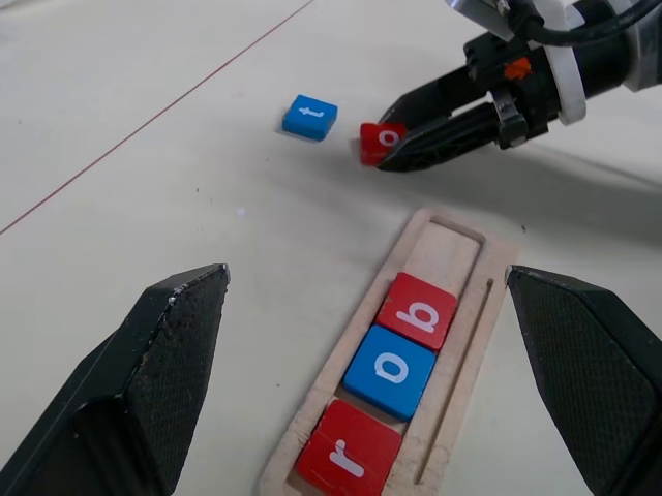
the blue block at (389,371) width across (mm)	31
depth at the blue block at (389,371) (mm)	170
